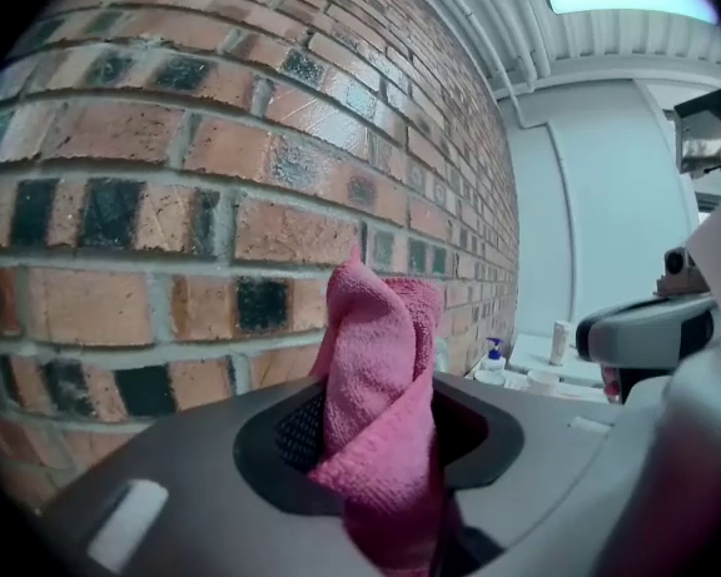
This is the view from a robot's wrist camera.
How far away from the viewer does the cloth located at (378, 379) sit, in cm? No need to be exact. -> 7 cm
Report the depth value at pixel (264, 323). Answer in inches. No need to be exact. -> 6 in
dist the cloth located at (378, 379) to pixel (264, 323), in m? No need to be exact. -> 0.11 m
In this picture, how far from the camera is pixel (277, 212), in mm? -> 137 mm
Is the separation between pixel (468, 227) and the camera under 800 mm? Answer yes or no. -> yes
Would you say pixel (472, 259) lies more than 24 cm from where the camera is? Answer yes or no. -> yes
